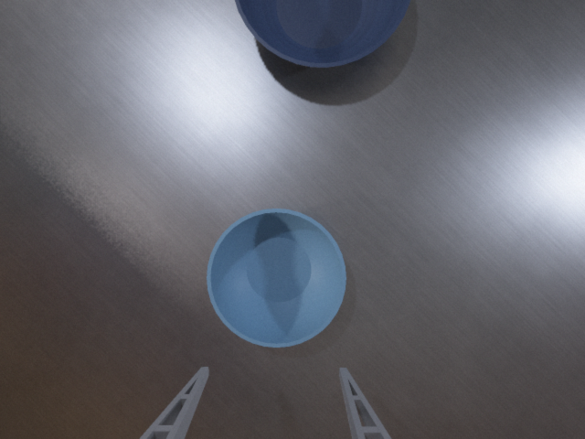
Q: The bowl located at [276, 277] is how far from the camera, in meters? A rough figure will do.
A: 0.26
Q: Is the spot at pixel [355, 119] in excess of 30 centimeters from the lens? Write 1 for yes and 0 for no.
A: 0
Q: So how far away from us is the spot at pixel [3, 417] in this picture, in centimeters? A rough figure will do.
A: 27
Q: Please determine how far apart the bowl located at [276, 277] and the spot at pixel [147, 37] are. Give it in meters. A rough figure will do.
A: 0.24
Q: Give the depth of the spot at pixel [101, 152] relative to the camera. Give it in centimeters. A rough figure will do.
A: 26
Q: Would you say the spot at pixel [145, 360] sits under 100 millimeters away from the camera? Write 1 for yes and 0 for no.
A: 0
